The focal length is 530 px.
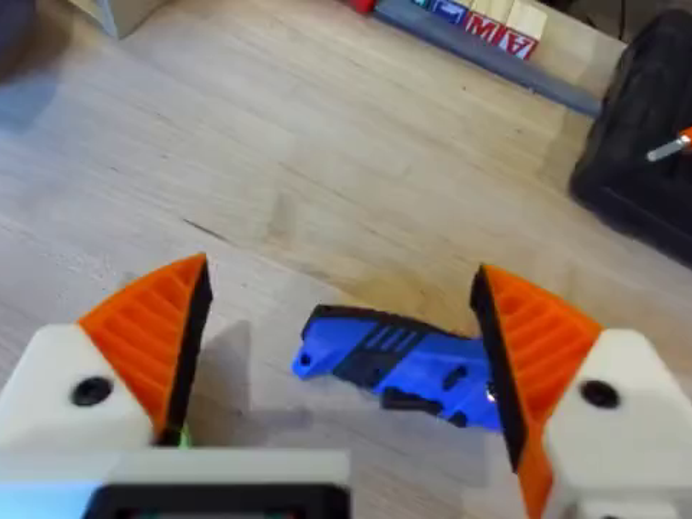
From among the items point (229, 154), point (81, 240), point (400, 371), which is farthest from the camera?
point (229, 154)

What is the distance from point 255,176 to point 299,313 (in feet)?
0.33

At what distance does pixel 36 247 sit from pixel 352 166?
20.8cm

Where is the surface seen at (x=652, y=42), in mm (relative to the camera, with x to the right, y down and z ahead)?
(230, -163, 396)

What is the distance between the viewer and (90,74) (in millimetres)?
357

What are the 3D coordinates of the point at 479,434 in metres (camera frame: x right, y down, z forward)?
(0.083, 0.109, 0.331)

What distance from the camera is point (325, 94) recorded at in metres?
0.39

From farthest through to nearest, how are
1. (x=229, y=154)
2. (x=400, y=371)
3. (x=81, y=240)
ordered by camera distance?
(x=229, y=154), (x=81, y=240), (x=400, y=371)

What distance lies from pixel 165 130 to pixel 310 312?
15.8 cm

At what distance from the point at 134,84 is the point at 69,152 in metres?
0.07

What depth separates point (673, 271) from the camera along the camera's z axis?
1.310 ft

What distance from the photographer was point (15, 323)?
0.30 meters

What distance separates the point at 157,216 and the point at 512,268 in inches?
9.54

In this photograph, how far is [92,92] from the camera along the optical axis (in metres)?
0.35

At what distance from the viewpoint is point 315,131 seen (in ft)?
1.24

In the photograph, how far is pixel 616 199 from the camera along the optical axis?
374mm

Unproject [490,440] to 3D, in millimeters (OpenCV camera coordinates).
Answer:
(90, 113, 331)

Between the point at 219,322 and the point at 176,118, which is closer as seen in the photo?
the point at 219,322

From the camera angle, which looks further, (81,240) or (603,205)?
(603,205)

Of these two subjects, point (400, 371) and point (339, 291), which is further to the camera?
point (339, 291)

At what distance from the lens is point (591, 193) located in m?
0.38

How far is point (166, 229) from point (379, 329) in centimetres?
14.9

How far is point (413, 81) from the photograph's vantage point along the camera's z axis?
40.9 cm
